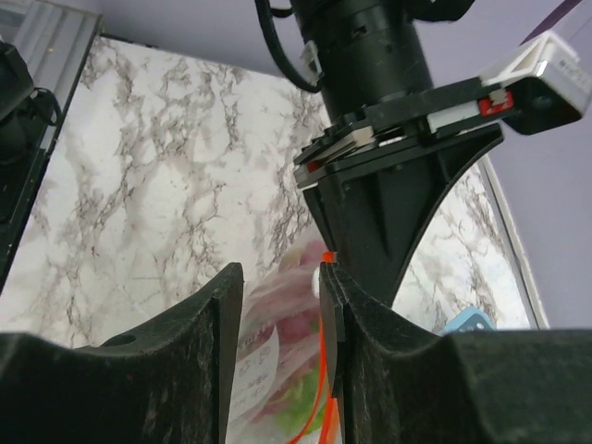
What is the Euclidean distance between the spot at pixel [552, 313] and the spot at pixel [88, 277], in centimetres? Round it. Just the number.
67
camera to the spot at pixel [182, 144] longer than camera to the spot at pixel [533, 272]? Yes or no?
no
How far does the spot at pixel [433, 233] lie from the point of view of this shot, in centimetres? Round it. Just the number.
59
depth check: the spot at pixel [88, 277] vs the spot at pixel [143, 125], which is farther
spot at pixel [143, 125]
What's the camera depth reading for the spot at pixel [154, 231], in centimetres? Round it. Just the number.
45
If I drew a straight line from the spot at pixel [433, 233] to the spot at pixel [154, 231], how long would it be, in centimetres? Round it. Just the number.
42
